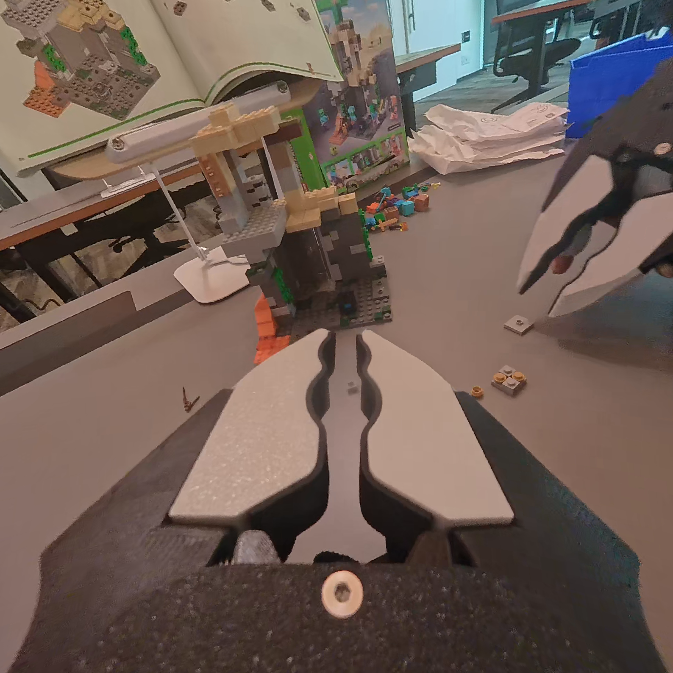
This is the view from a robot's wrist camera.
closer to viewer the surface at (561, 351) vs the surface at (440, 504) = surface at (440, 504)
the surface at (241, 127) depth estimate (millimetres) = 284
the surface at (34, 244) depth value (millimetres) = 1447
